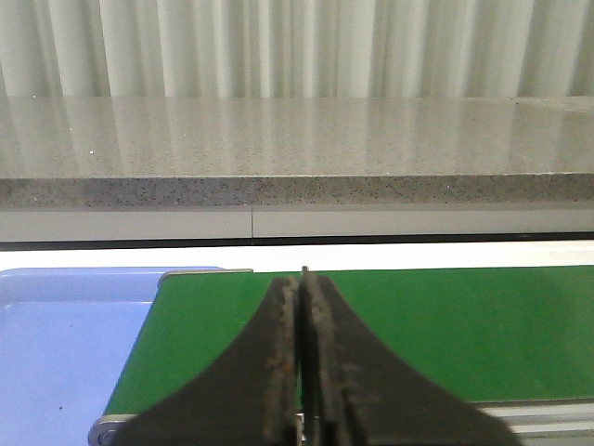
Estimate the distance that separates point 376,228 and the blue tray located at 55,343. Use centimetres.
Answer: Looks like 37.8 centimetres.
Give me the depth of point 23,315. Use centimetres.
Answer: It's 44.4 centimetres away.
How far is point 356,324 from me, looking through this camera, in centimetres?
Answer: Around 9.2 centimetres.
